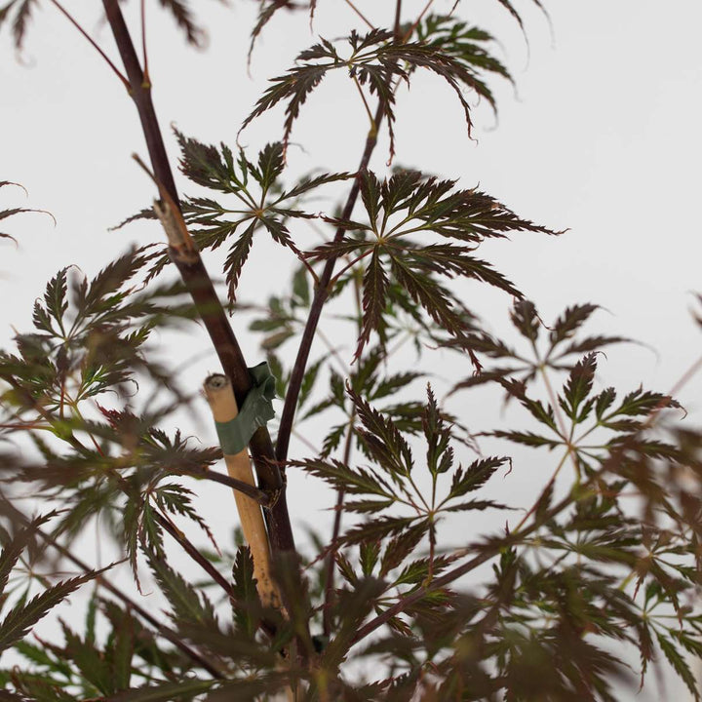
The scene depth at the bamboo cane stake is 44.2cm.
In this image, the depth of the green plant tie is roughly 42.5cm.
Between the bamboo cane stake near (244, 502) and the green plant tie near (250, 412), the distance is 4.1cm.
From the surface at (240, 237) to the lacy dissected leaf near (383, 69) it is 8.7cm.
From the surface at (142, 532) to the surface at (244, 217) it is 13.2cm.
The lacy dissected leaf near (383, 69) sits 43.9cm from the camera.
